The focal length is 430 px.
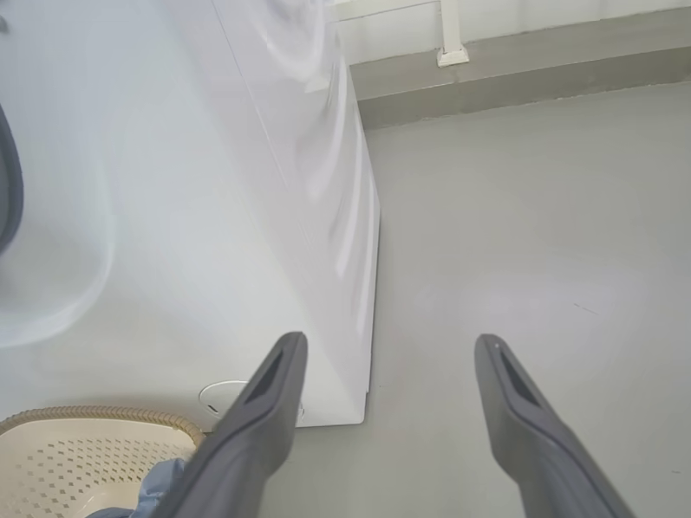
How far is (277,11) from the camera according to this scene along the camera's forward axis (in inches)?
12.23

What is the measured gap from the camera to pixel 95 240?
0.300 m

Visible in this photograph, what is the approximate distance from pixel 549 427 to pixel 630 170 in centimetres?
71.6

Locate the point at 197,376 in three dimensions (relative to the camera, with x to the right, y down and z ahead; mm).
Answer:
(-139, 112, 405)

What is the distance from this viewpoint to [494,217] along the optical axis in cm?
64.6

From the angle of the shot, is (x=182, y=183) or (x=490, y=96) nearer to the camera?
(x=182, y=183)

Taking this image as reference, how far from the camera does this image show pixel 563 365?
0.446 m

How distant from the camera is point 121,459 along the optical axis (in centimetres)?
47.4

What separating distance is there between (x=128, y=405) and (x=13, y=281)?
18.3cm

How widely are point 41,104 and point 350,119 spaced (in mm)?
358

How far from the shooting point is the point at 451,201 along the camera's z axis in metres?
0.701

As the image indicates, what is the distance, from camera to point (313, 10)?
1.329 feet

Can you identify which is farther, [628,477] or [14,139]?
[628,477]

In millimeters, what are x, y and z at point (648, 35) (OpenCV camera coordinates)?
(596, -441, 789)

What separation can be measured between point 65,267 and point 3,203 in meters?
0.061

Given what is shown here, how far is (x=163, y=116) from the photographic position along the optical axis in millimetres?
217

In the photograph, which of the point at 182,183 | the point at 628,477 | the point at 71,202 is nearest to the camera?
the point at 182,183

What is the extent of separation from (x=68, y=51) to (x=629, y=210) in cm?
65.3

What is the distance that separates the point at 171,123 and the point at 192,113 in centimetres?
1.4

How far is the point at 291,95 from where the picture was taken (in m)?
0.329

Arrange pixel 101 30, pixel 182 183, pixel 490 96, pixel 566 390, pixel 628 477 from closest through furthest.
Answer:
pixel 101 30 → pixel 182 183 → pixel 628 477 → pixel 566 390 → pixel 490 96

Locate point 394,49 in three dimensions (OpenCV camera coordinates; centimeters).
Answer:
(10.9, -46.0, 94.0)
